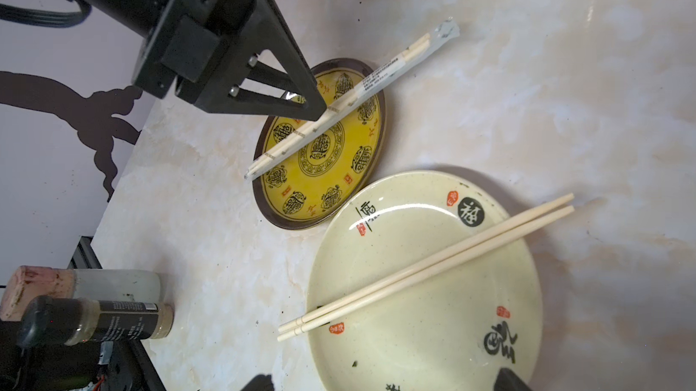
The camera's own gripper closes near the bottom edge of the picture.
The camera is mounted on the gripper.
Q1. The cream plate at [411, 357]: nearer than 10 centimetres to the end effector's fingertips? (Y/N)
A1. Y

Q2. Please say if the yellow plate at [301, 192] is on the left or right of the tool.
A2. left

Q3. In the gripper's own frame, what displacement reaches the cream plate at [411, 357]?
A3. right 1.6 centimetres, then down 5.7 centimetres, then forward 6.0 centimetres

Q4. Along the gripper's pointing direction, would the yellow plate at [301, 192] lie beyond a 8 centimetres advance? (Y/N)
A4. Y

